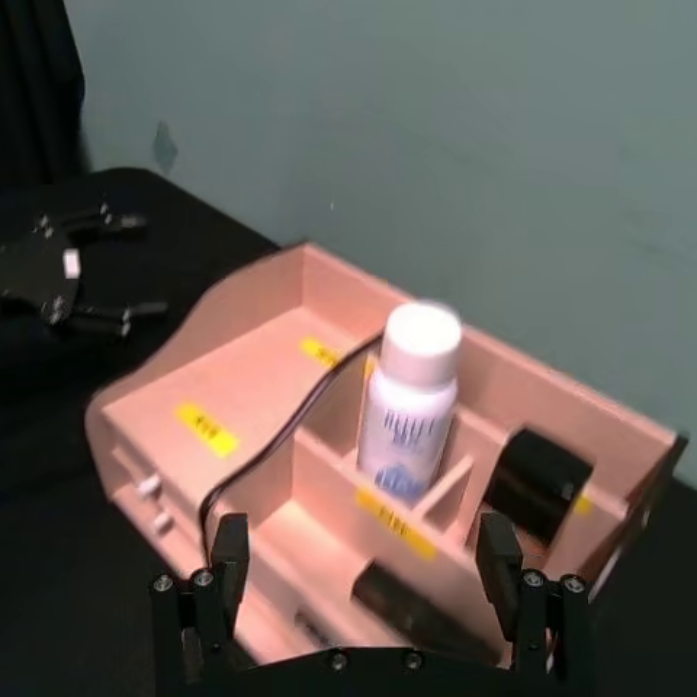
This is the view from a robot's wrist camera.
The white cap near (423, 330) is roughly 32 mm across.
